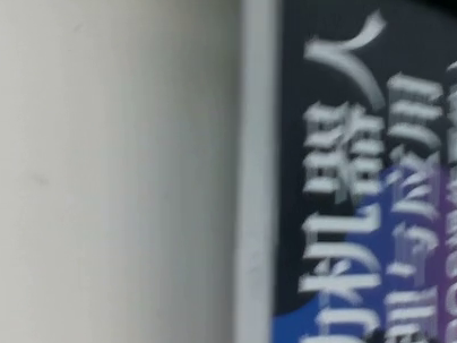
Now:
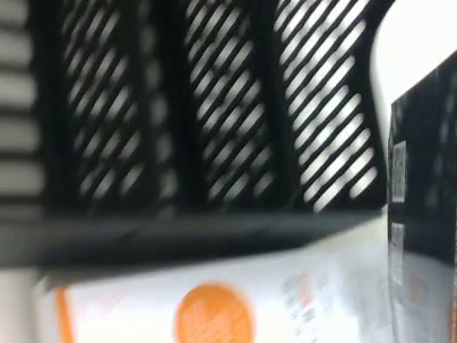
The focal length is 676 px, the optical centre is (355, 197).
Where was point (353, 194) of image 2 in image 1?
out of view
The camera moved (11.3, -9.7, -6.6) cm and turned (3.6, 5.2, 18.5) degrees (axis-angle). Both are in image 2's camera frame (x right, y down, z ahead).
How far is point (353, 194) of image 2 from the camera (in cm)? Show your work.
In image 1: out of view, so can't triangulate
Depth ≈ 44.4 cm
